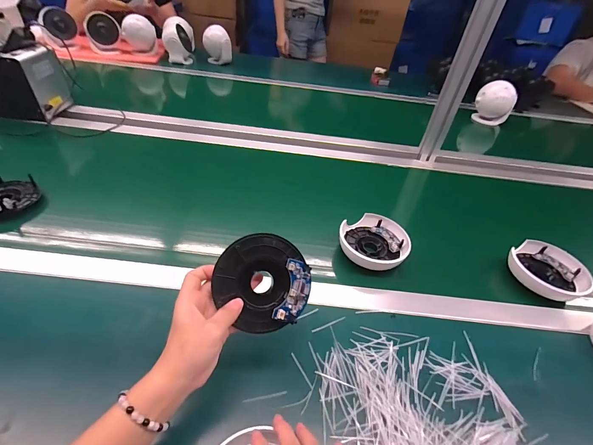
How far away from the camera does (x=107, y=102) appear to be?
4.641 feet

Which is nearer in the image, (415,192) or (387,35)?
(415,192)

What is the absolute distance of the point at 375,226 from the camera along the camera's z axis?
56.0 centimetres

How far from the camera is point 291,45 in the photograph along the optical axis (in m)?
2.002

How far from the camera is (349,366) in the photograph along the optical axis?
0.381 metres

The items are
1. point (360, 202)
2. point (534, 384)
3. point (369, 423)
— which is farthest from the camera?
point (360, 202)

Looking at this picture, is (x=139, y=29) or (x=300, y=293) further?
(x=139, y=29)

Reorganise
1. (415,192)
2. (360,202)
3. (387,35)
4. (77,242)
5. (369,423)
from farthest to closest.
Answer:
(387,35) → (360,202) → (415,192) → (77,242) → (369,423)

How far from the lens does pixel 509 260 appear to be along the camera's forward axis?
0.528 meters

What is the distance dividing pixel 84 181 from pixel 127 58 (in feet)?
2.224

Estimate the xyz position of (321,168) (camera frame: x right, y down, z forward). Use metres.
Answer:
(0.088, -0.190, 1.084)

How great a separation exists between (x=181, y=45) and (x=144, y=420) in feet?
4.460

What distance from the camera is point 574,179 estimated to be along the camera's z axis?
44.58 inches

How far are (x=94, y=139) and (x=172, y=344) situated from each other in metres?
0.857

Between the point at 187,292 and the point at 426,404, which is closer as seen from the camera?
the point at 187,292

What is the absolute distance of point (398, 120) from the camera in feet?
8.123

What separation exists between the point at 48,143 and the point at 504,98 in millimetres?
1412

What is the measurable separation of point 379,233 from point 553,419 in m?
0.322

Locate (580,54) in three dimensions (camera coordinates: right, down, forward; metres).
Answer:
(1.386, -0.821, 1.501)

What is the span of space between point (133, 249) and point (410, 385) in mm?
454

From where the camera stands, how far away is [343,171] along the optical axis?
3.505ft

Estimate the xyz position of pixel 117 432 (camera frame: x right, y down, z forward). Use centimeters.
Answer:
(-14.0, 16.5, 24.1)

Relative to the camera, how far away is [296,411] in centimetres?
33.9
